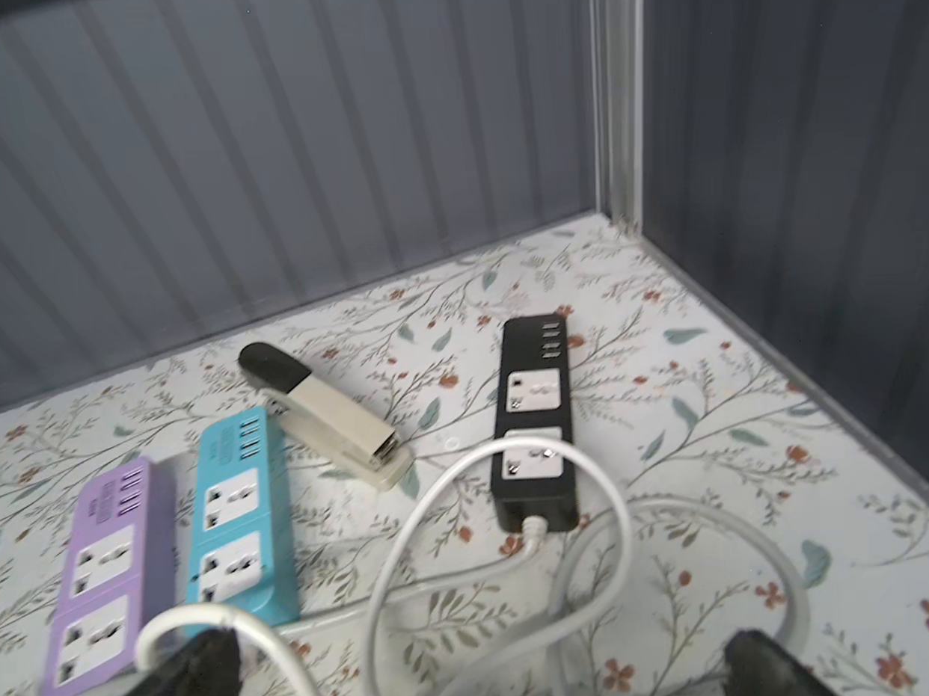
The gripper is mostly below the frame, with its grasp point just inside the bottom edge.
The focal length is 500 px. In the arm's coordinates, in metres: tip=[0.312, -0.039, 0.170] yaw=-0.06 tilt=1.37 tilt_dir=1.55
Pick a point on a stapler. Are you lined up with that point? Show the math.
Stapler: at (322, 416)
Spot straight below the gripper: below the image
Offset right in the image ≈ -0.133 m
Offset up in the image ≈ 0.201 m
Image right, in the arm's axes = (cos(yaw), sin(yaw)) = (cos(-0.06), sin(-0.06)) = (0.998, -0.060)
Image up, in the arm's axes = (-sin(yaw), cos(yaw)) = (0.060, 0.998)
Move = offset right × image right + offset up × image up = -0.133 × (0.998, -0.060) + 0.201 × (0.060, 0.998) = (-0.121, 0.209) m
Target = tip + move = (0.312, -0.039) + (-0.121, 0.209) = (0.191, 0.170) m
Distance to move = √((-0.121)² + 0.209²) = 0.241 m
Lined up (within 0.02 m)? 0.241 ≥ 0.02, so no
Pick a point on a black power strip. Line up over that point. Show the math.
Black power strip: at (531, 475)
Spot straight below the gripper: below the image
Offset right in the image ≈ 0.001 m
Offset up in the image ≈ 0.147 m
Image right, in the arm's axes = (cos(yaw), sin(yaw)) = (cos(-0.06), sin(-0.06)) = (0.998, -0.060)
Image up, in the arm's axes = (-sin(yaw), cos(yaw)) = (0.060, 0.998)
Move = offset right × image right + offset up × image up = 0.001 × (0.998, -0.060) + 0.147 × (0.060, 0.998) = (0.010, 0.147) m
Target = tip + move = (0.312, -0.039) + (0.010, 0.147) = (0.322, 0.108) m
Distance to move = √(0.010² + 0.147²) = 0.147 m
Already lined up (within 0.02 m)? 0.147 ≥ 0.02, so no
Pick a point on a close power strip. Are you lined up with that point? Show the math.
Close power strip: at (117, 587)
Spot straight below the gripper: below the image
Offset right in the image ≈ -0.239 m
Offset up in the image ≈ 0.108 m
Image right, in the arm's axes = (cos(yaw), sin(yaw)) = (cos(-0.06), sin(-0.06)) = (0.998, -0.060)
Image up, in the arm's axes = (-sin(yaw), cos(yaw)) = (0.060, 0.998)
Move = offset right × image right + offset up × image up = -0.239 × (0.998, -0.060) + 0.108 × (0.060, 0.998) = (-0.232, 0.122) m
Target = tip + move = (0.312, -0.039) + (-0.232, 0.122) = (0.080, 0.083) m
Distance to move = √((-0.232)² + 0.122²) = 0.262 m
Lined up (within 0.02 m)? 0.262 ≥ 0.02, so no
